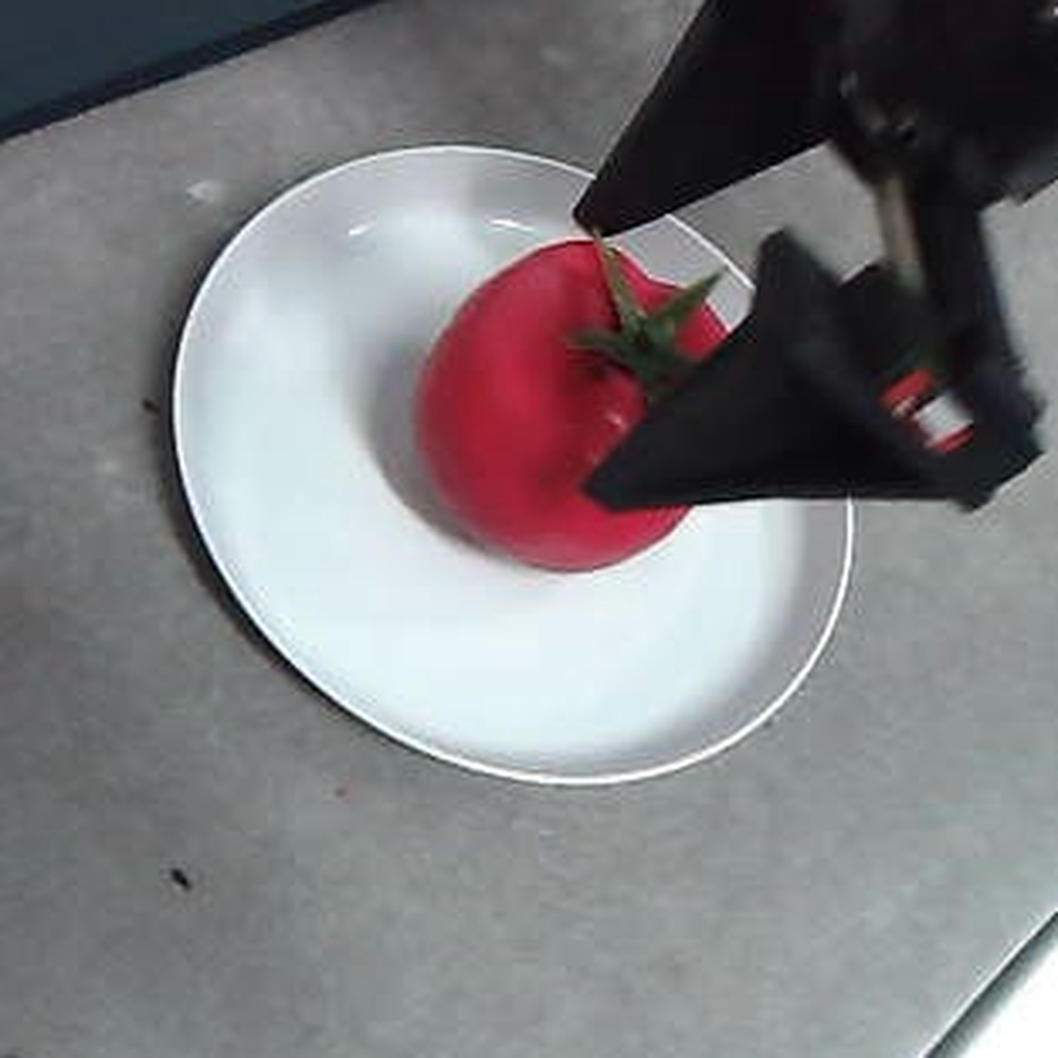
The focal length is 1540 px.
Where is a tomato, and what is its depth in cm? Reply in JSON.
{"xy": [537, 381], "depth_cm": 36.8}
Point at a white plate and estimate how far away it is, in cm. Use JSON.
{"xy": [618, 673], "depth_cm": 41.4}
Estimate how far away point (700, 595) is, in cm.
43.2
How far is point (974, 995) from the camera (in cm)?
42.4
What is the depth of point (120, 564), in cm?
37.7
